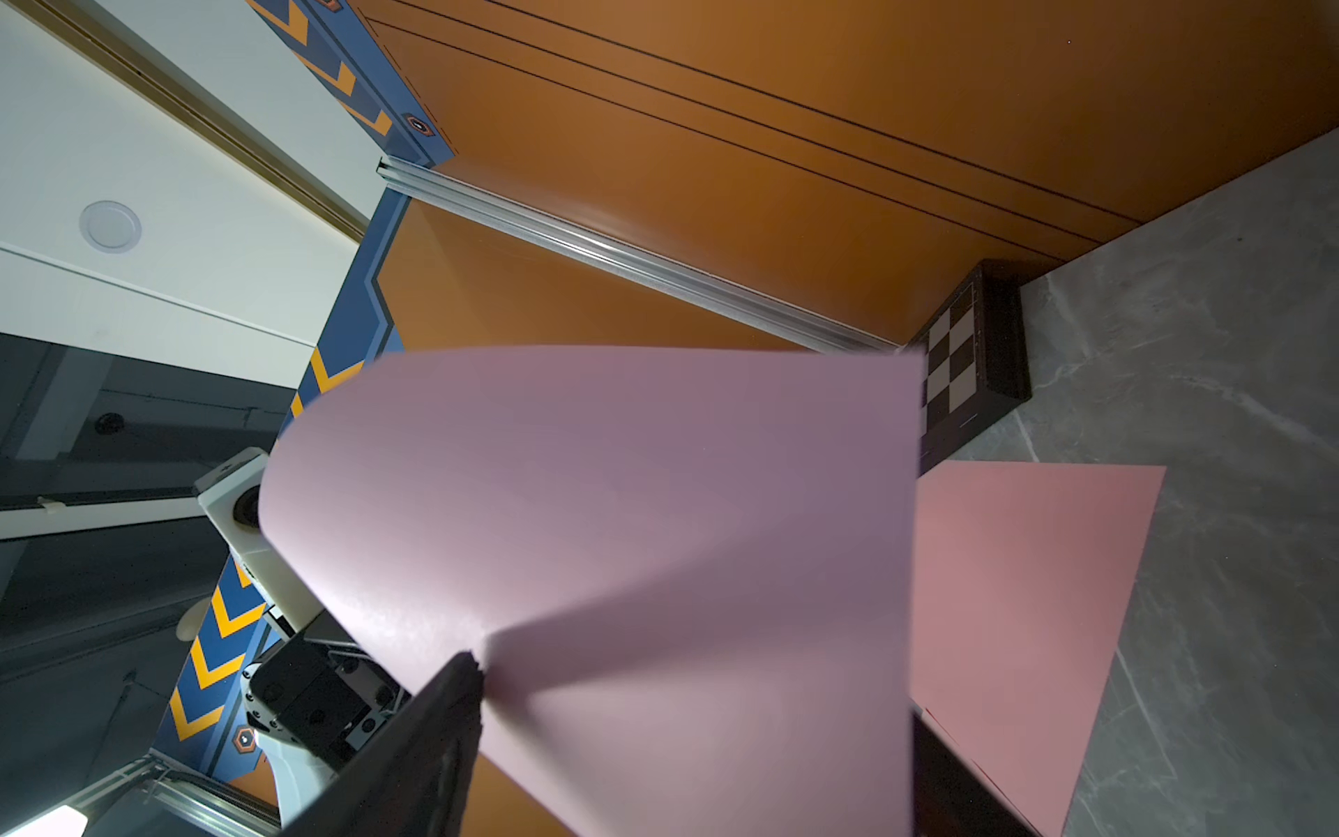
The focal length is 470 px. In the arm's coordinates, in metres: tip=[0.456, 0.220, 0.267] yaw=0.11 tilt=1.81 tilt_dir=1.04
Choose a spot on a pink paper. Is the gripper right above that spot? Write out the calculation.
Pink paper: pixel (1029, 536)
Where the gripper would land: right of the picture
Gap right in the picture: about 0.125 m, after correcting for the viewing angle (in raw pixels, the point is left of the landing spot)
Gap up in the picture: about 0.260 m
Picture right, in the arm's axes = (cos(yaw), sin(yaw)) = (cos(0.11), sin(0.11)) = (0.994, 0.110)
Picture up, in the arm's axes = (-sin(yaw), cos(yaw)) = (-0.110, 0.994)
Move = gap right * picture right + gap up * picture up = 0.125 * (0.994, 0.110) + 0.260 * (-0.110, 0.994) = (0.096, 0.272) m
Target = tip + move = (0.456, 0.220) + (0.096, 0.272) = (0.552, 0.492) m
Distance to move = sqrt(0.096^2 + 0.272^2) = 0.288 m
Lined up (within 0.02 m)? 0.288 >= 0.02, so no
